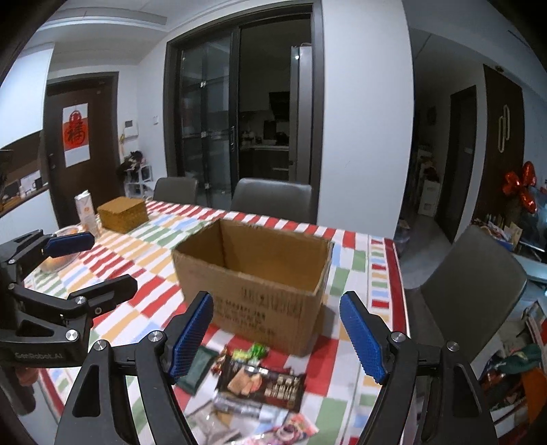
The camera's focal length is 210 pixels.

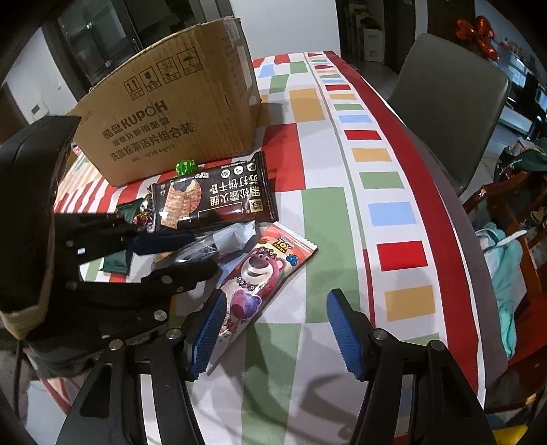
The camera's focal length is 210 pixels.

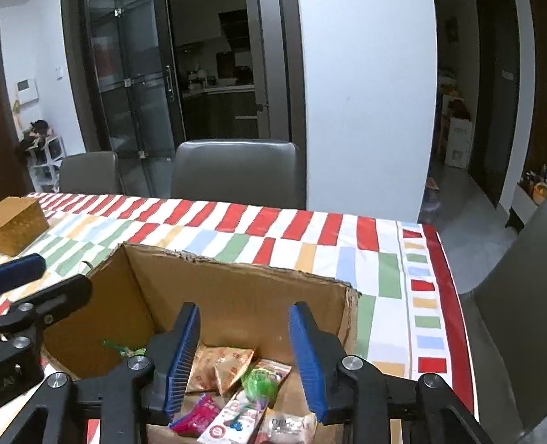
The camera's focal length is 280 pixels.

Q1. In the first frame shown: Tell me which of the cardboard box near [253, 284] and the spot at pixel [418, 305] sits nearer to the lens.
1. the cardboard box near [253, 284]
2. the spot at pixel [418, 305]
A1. 1. the cardboard box near [253, 284]

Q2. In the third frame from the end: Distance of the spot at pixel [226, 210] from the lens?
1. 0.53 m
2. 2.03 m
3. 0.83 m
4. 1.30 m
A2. 2. 2.03 m

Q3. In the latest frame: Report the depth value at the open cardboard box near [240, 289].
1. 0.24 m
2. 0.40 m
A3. 1. 0.24 m

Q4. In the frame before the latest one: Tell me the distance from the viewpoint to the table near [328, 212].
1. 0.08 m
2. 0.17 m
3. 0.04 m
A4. 2. 0.17 m

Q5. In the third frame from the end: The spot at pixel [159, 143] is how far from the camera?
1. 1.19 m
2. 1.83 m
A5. 2. 1.83 m

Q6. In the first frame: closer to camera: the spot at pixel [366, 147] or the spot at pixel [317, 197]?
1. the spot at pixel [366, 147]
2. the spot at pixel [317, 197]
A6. 1. the spot at pixel [366, 147]

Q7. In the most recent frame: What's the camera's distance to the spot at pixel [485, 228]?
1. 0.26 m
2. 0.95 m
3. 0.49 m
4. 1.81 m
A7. 4. 1.81 m

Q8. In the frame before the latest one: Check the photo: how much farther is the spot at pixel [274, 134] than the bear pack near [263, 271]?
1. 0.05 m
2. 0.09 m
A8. 2. 0.09 m

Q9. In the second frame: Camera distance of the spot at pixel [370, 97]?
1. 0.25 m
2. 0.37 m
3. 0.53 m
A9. 1. 0.25 m

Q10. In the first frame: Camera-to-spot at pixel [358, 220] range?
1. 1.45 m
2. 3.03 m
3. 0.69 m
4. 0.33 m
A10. 1. 1.45 m

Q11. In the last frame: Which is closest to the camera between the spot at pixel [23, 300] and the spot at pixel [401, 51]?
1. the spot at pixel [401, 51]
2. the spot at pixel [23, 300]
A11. 2. the spot at pixel [23, 300]

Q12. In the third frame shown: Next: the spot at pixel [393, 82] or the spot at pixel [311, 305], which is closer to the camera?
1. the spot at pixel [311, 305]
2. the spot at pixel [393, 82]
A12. 1. the spot at pixel [311, 305]

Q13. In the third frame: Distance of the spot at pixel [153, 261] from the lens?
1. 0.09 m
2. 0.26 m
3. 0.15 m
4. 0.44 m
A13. 2. 0.26 m

